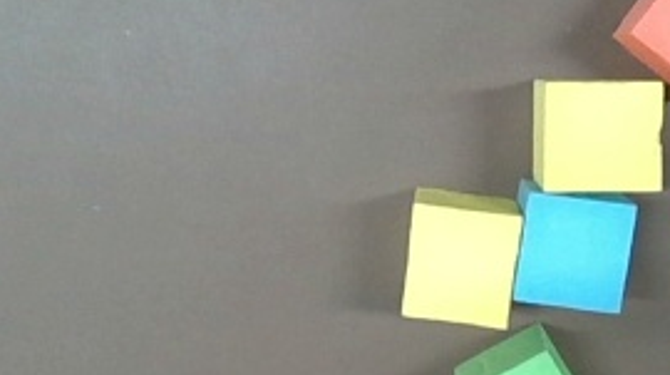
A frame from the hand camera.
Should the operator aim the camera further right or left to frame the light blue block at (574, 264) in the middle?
Right

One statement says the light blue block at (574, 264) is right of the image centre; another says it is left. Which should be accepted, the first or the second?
The first

